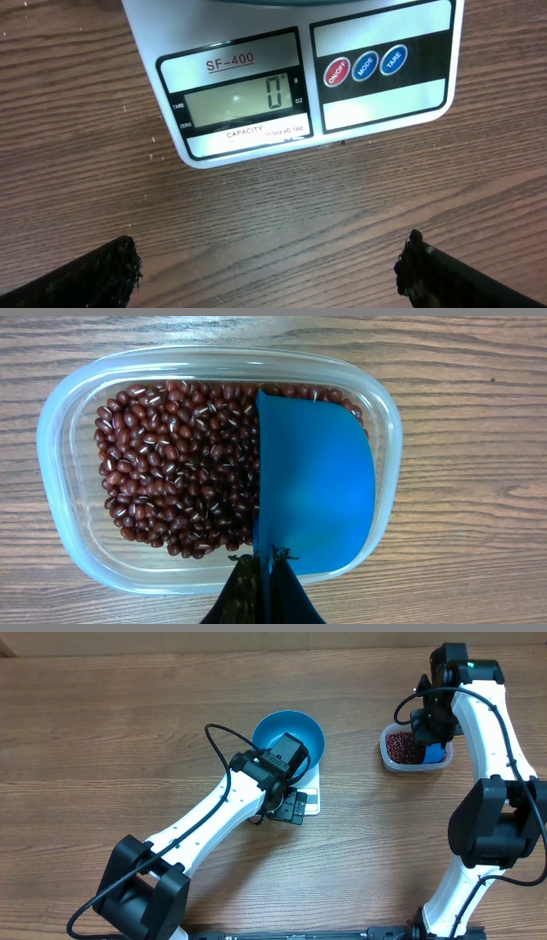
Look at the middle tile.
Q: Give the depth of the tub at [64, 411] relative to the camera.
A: about 11 cm
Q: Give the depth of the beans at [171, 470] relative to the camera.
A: about 13 cm
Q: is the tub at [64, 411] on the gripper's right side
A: no
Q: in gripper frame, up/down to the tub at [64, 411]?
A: 5 cm up
